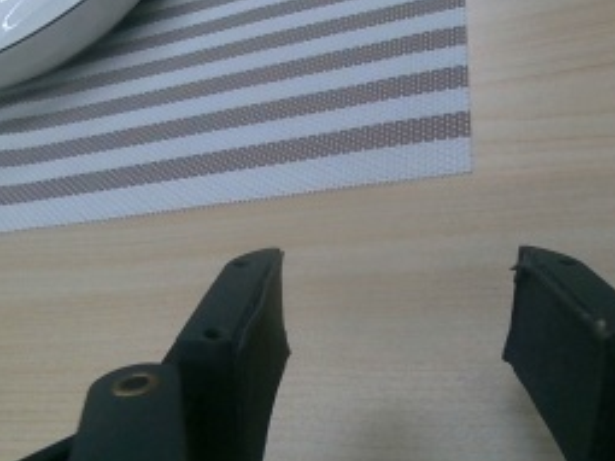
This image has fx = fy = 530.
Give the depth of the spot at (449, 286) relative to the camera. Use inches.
5 inches
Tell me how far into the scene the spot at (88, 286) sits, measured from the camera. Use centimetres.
19 centimetres
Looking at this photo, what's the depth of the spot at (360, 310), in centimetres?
14 centimetres
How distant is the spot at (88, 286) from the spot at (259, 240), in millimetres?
65 millimetres
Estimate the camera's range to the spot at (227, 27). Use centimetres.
25 centimetres
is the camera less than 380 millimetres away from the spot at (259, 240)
Yes
